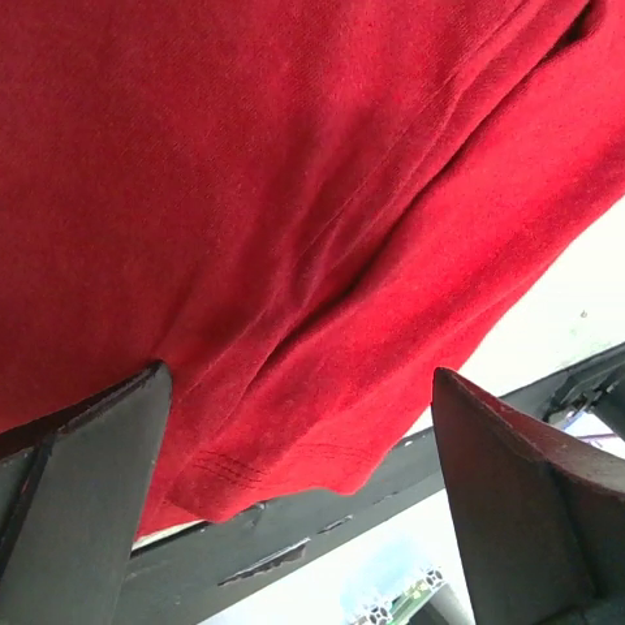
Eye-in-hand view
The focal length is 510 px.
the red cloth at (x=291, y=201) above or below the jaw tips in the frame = above
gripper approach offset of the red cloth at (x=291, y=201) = 2.1 cm
